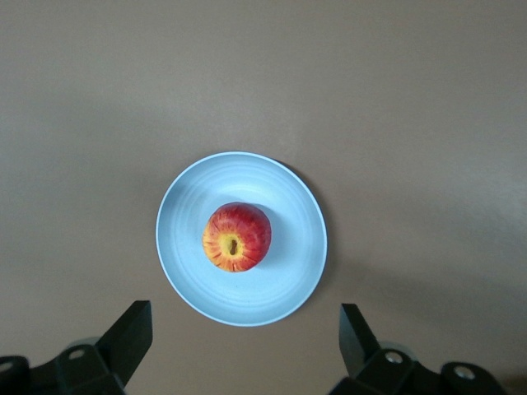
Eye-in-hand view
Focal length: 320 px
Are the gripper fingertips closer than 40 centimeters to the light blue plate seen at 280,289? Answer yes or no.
yes
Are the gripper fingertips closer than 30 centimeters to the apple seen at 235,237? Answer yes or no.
yes
